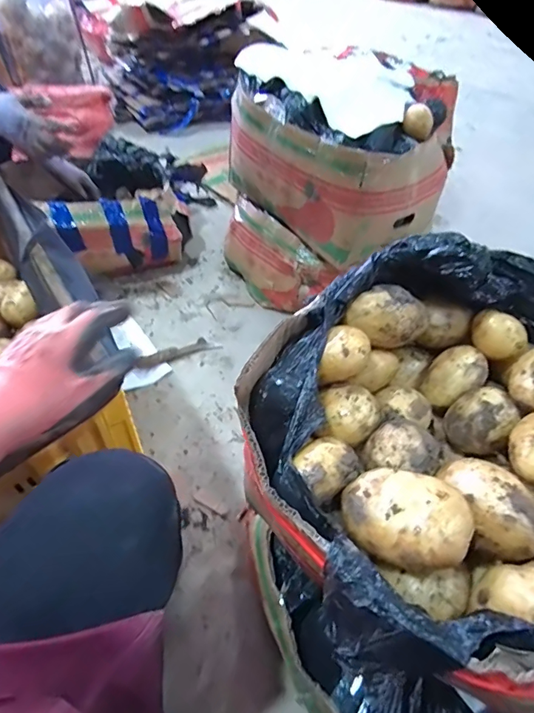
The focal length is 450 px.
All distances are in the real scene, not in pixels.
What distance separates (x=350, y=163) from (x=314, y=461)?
64.5 centimetres

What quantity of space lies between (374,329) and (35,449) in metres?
0.379

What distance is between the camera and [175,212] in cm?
127.6

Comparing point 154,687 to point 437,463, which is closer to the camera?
point 437,463

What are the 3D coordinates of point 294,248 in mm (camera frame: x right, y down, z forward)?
(67, -263, 1089)

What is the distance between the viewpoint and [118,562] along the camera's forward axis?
1.203ft

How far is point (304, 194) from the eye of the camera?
3.050 feet

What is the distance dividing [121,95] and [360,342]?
2.145 m

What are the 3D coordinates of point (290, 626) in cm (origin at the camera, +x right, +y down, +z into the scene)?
(2.8, 31.8, 52.4)

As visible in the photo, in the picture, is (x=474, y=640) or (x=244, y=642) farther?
(x=244, y=642)

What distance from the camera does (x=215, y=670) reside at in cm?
69.3

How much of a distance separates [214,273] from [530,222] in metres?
1.231

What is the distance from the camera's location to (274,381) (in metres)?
0.424

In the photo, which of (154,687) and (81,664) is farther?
(154,687)

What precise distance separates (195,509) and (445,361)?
1.839ft

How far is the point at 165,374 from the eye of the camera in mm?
1064

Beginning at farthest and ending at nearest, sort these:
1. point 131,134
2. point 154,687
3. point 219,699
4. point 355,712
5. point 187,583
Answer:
point 131,134 > point 187,583 > point 219,699 > point 355,712 > point 154,687

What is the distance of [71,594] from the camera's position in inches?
13.82

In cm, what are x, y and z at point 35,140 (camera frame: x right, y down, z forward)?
(-46.4, -43.2, 89.2)

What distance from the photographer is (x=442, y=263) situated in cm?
45.5

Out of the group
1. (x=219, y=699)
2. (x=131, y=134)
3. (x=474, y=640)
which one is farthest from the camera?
(x=131, y=134)

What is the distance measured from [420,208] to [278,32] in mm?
1658

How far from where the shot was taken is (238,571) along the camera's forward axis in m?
0.785
